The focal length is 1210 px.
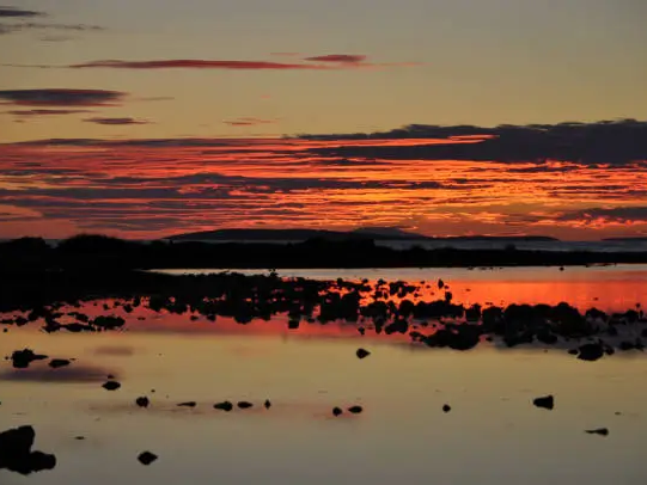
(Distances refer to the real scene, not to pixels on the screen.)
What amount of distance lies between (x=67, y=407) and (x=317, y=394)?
605cm

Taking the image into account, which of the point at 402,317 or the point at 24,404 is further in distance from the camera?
the point at 402,317

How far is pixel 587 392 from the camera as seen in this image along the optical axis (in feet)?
99.4

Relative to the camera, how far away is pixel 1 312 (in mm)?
52765

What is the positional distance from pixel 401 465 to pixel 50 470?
21.2 feet

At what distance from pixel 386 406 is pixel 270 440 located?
4.51 meters

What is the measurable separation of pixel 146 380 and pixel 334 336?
40.2 ft

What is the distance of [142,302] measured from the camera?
59.2 m

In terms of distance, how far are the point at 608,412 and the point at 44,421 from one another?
499 inches

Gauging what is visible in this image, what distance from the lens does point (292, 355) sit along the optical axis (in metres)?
37.1

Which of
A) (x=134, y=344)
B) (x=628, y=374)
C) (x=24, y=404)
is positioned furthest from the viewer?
(x=134, y=344)

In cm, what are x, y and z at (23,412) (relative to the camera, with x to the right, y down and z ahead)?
(-670, 380, 2697)

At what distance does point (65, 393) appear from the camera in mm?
29676

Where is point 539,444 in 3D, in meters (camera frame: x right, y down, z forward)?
(4.35, 4.07, 24.23)

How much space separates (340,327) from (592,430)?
70.3ft

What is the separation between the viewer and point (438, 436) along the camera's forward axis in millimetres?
24941

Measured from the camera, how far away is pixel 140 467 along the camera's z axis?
22.3 metres

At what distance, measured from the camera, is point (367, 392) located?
30.0 metres

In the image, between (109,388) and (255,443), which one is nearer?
(255,443)

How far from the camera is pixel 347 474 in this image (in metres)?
22.0

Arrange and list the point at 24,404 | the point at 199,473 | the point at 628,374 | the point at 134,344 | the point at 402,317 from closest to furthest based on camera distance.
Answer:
the point at 199,473 < the point at 24,404 < the point at 628,374 < the point at 134,344 < the point at 402,317

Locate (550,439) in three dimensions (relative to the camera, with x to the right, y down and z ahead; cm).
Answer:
(467, 404, 2479)
